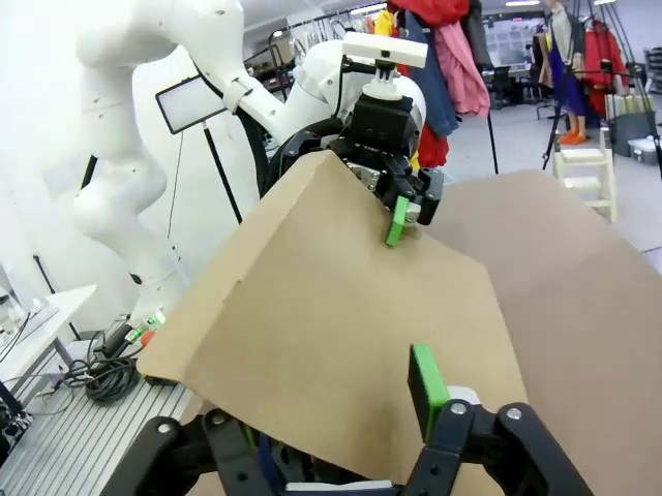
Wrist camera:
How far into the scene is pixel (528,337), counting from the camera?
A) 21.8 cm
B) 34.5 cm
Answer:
B) 34.5 cm
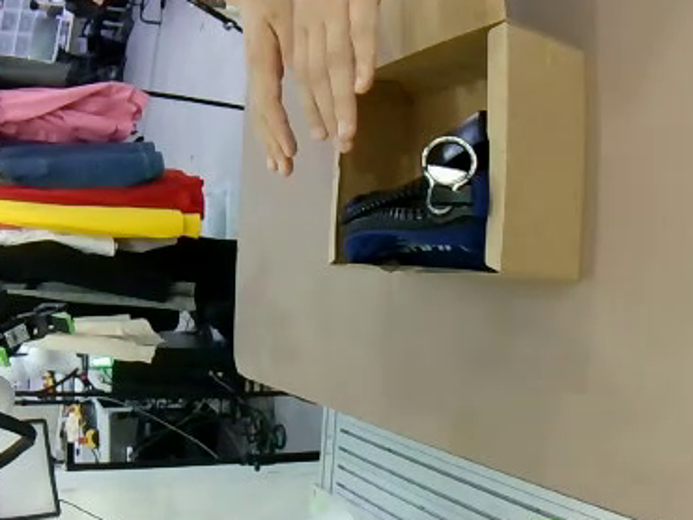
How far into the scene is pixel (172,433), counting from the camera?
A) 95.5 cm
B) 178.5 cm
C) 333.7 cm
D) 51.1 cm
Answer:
C) 333.7 cm
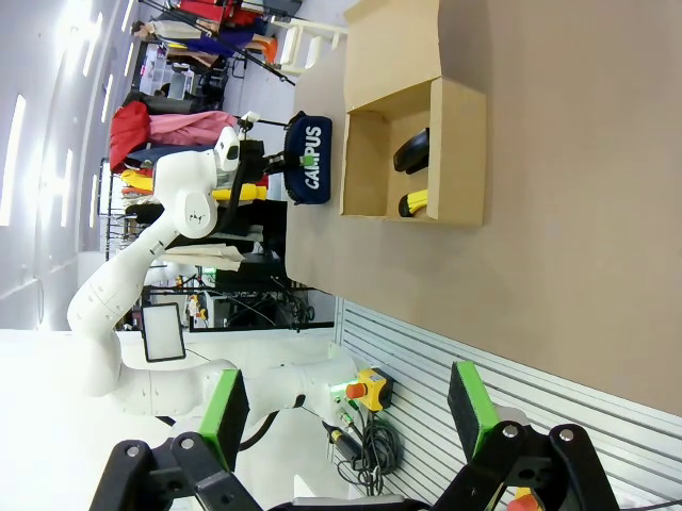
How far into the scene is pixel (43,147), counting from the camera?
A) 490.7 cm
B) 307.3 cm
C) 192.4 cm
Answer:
B) 307.3 cm
